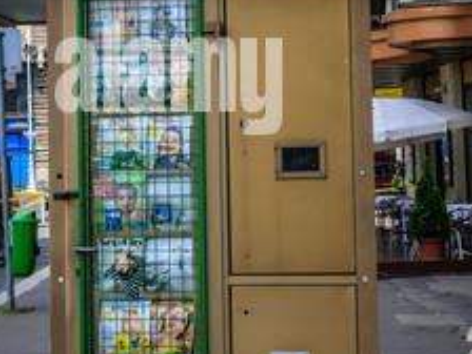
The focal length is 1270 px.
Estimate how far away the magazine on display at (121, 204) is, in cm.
609.8
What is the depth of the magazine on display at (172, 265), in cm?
602.3
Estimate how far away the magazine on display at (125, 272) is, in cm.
605.5
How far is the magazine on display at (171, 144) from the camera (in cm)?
609.0
